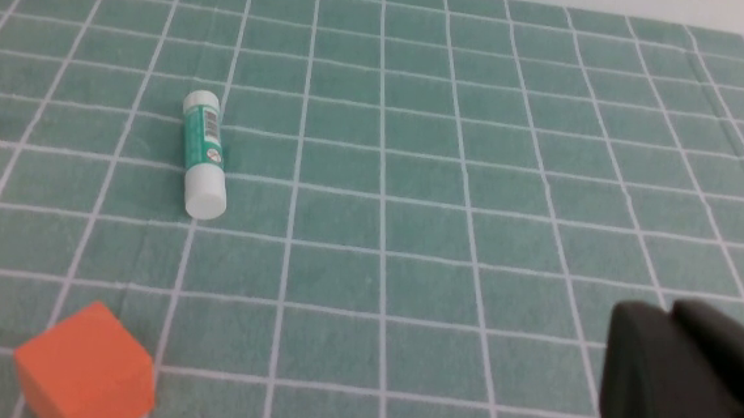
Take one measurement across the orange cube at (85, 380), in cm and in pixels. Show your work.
True size ≈ 4.7 cm
Edge pixels: (36, 414), (140, 344)
Size in the image = √((140 − 36)² + (414 − 344)²) = 125 px
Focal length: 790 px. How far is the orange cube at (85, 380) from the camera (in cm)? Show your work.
Depth = focal length × true size / size in the image = 790 × 4.7 / 125 = 29.7 cm
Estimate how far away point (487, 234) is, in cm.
43.9
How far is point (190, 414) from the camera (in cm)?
32.8
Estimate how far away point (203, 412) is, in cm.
33.0
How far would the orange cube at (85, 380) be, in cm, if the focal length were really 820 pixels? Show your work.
Depth = focal length × true size / size in the image = 820 × 4.7 / 125 = 30.8 cm
